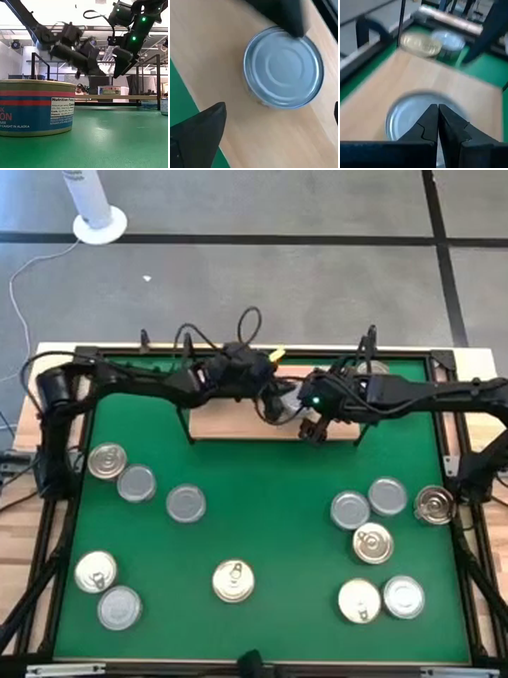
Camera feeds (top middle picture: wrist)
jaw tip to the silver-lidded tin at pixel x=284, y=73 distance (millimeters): 32
